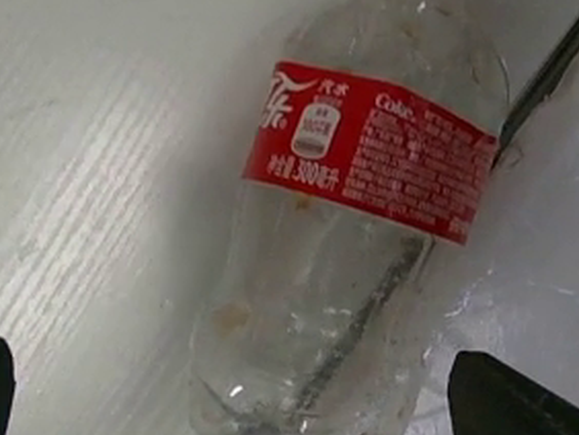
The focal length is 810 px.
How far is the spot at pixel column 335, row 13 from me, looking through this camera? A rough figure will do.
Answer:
about 21 cm
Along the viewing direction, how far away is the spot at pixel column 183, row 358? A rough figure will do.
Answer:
about 25 cm
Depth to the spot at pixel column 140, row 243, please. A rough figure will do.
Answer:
about 24 cm
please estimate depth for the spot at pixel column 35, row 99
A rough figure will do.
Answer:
about 24 cm
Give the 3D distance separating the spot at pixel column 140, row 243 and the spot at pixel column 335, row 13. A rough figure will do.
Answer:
about 9 cm
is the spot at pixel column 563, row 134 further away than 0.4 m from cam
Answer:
no
